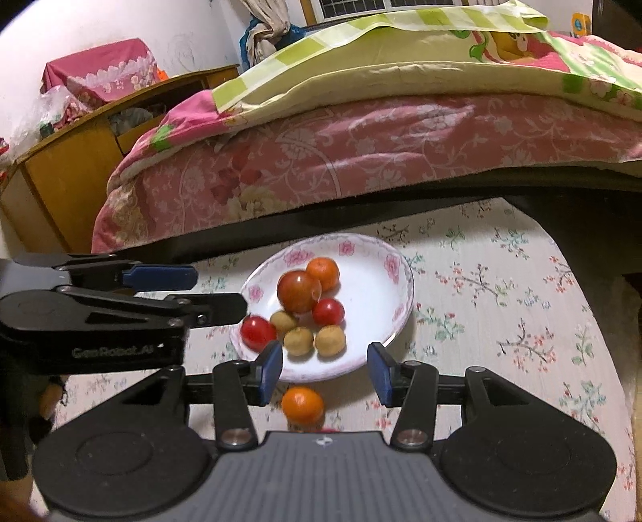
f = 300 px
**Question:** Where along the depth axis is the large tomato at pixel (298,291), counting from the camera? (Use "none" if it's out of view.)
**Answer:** 26.6 cm

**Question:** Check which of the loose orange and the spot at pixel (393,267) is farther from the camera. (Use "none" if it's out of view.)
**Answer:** the spot at pixel (393,267)

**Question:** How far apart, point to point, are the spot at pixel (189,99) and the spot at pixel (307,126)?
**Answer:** 19.7 cm

